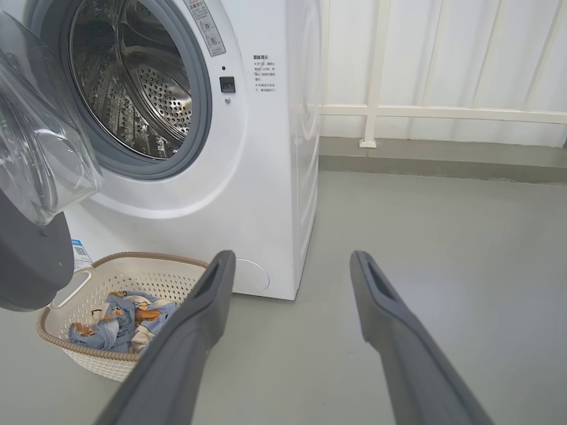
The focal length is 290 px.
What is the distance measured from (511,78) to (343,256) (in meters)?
0.94

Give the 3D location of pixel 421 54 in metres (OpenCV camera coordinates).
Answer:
(0.515, -0.594, 1.085)

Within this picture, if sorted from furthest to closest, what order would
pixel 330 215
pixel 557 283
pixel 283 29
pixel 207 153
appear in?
pixel 330 215 > pixel 557 283 > pixel 207 153 > pixel 283 29

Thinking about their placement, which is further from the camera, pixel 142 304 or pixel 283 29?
pixel 142 304

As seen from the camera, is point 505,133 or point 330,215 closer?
point 330,215

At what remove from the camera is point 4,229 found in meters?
0.23

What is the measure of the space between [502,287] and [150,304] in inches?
30.98

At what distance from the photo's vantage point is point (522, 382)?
0.48 meters

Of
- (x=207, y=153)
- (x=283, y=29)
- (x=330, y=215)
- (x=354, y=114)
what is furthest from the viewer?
(x=354, y=114)

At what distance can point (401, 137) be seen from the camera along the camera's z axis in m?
1.35

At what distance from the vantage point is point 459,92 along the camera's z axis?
111.8 centimetres

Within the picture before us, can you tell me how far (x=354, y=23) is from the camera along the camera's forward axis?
41.88 inches

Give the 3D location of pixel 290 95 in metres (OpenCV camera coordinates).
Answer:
(0.009, -0.161, 0.402)

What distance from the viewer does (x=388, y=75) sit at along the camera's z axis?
114.8 cm

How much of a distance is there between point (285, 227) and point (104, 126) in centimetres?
42.8

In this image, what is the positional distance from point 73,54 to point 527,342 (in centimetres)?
101.0

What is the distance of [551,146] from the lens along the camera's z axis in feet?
4.00

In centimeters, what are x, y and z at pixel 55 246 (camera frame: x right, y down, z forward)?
(-25.6, 3.8, 32.2)

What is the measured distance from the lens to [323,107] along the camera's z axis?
1.18 meters

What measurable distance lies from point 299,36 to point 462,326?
61.2 cm

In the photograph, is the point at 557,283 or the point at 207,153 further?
the point at 557,283

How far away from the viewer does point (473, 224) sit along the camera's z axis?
883 millimetres

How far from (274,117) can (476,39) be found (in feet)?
3.41
